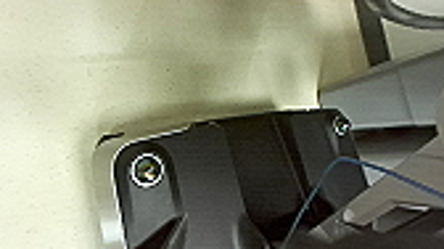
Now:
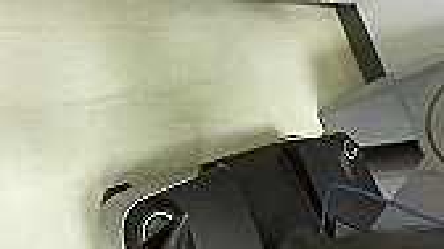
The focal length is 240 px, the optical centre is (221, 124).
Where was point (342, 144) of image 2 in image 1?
[332, 119]
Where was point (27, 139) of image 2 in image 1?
[27, 80]
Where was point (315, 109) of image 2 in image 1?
[315, 87]
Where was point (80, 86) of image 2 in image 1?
[82, 34]
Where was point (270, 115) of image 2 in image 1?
[269, 87]
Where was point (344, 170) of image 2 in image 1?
[332, 144]
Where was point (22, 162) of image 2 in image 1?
[21, 102]
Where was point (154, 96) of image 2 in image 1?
[155, 54]
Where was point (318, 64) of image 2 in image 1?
[324, 43]
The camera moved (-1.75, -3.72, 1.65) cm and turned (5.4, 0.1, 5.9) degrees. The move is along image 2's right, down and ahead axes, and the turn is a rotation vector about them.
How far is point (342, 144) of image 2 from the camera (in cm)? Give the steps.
In image 1: (332, 119)
Lens distortion: small
With the camera's turn undone = (332, 119) rotated by (-5.4, -0.1, -5.9) degrees = (332, 130)
Parallax in y = 130 - 144 = -14 px
Pixels from centre = 130 - 124 = 6 px
Depth = (focal length × move down - pixels from centre × move ahead) / parallax = (240 × (-3.72) - 6 × 1.65) / (-14) = (-892.8 - 9.9) / (-14) = -902.7 / (-14) = 64.5 cm
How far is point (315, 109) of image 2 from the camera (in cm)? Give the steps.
In image 1: (315, 87)
Lens distortion: small
With the camera's turn undone = (315, 87) rotated by (-5.4, -0.1, -5.9) degrees = (310, 101)
Parallax in y = 101 - 109 = -8 px, too small to triangulate
Depth by eye ≈ 111.9 cm
